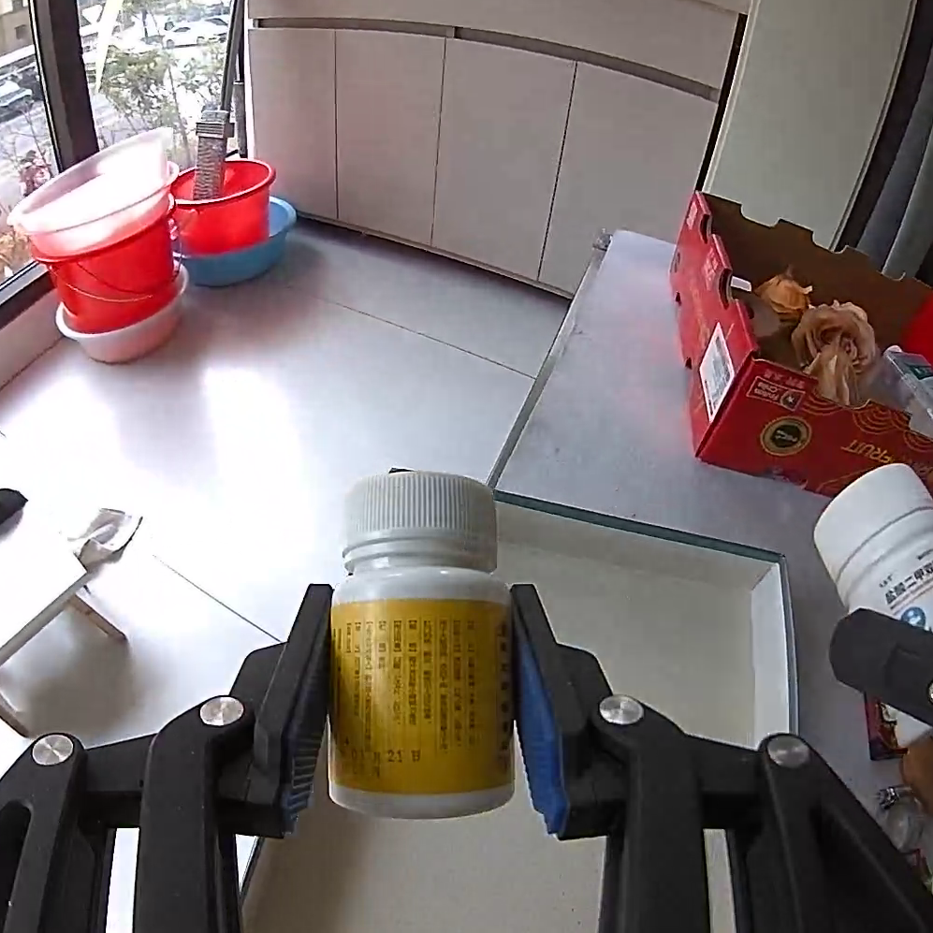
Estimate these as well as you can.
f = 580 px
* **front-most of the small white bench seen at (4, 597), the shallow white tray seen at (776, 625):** the shallow white tray
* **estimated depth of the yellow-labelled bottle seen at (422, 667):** 0.09m
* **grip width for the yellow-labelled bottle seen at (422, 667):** 0.03m
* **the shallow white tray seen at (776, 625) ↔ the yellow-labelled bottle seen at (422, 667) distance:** 0.22m
